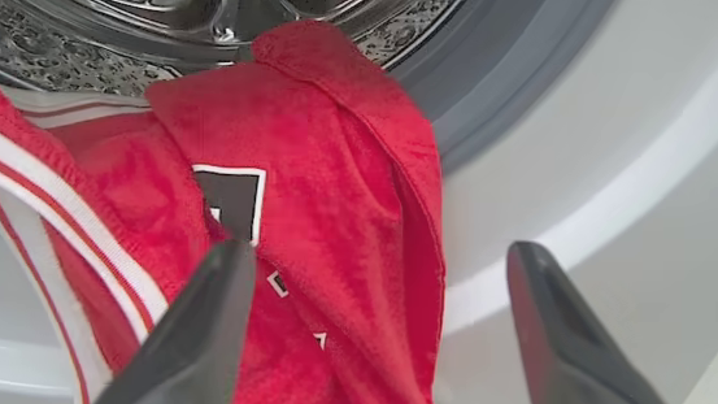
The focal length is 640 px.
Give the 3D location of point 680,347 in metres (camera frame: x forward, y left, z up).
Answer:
(0.351, -0.184, -0.083)

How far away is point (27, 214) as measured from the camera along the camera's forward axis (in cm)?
23.6

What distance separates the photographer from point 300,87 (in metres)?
0.260

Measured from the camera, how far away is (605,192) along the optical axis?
28.3 cm

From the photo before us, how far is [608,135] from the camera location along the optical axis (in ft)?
0.900

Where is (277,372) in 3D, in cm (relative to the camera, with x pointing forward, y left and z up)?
(27.1, 3.4, -7.2)

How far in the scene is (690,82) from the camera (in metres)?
0.261

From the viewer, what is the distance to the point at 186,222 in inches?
9.71

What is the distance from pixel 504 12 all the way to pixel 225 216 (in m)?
0.134

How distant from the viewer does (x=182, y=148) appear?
251mm

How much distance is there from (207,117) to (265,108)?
0.077 ft

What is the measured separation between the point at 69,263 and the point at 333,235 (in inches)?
3.84

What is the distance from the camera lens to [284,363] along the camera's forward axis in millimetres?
271

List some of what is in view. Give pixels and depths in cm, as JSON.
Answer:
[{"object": "hanging garment", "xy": [327, 311], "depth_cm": 25.5}]

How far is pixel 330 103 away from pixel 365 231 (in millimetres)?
53
